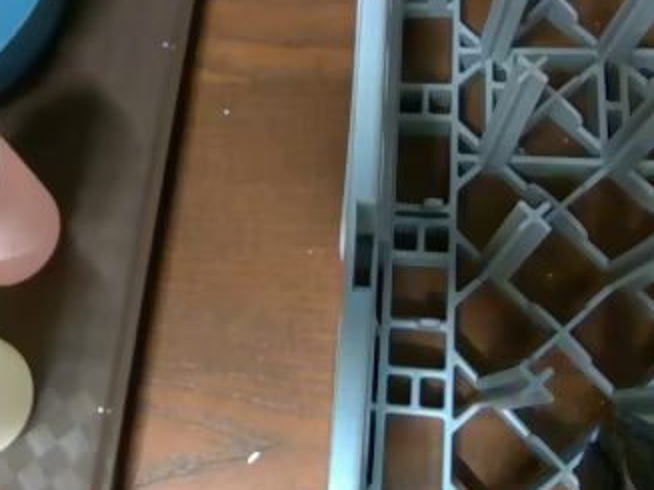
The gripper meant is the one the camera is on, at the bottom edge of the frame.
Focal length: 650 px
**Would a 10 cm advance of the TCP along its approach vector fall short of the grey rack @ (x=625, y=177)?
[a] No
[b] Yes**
b

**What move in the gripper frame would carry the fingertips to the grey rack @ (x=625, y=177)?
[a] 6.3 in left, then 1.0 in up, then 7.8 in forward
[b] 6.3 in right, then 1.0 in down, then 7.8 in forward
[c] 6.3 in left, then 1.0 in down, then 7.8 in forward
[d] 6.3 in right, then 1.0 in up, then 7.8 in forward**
b

